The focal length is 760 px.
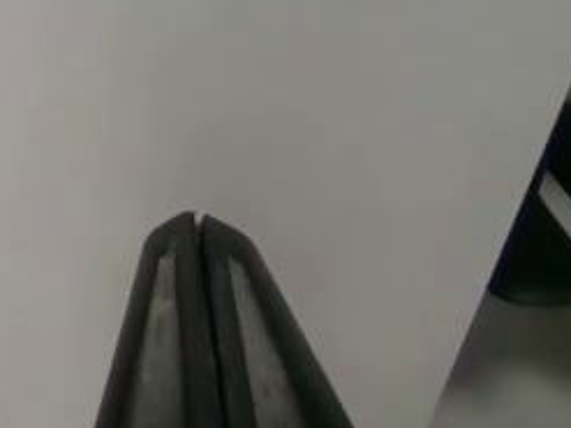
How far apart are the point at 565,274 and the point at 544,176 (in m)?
0.122

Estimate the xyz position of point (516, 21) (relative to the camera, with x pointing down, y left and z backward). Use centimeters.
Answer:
(-6.2, -7.2, -27.2)

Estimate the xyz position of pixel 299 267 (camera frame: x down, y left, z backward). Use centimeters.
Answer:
(2.1, -0.4, -31.2)

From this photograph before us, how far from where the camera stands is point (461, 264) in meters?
0.332

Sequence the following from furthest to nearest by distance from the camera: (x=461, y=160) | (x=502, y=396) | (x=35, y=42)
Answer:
(x=502, y=396) → (x=461, y=160) → (x=35, y=42)

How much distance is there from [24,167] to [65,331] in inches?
2.97

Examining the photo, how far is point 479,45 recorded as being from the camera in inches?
10.77

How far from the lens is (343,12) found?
0.255 m

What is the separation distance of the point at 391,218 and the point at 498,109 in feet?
0.176

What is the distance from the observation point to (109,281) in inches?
11.34

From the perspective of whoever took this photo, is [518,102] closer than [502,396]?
Yes

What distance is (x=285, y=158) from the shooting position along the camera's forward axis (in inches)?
11.07

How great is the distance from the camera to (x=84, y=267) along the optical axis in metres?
0.282

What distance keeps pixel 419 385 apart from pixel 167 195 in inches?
6.51

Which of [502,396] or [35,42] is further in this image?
[502,396]

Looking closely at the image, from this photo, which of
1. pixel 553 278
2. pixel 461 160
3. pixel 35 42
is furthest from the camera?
pixel 553 278

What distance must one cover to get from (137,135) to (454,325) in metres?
0.172

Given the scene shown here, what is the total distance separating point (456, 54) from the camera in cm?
27.3

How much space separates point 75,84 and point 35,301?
0.298ft

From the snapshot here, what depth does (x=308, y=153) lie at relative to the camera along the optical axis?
0.282m

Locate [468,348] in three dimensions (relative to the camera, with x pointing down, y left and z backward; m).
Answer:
(0.111, -0.145, -0.657)

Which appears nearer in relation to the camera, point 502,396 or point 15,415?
point 15,415

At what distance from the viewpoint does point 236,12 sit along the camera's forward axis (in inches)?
9.67
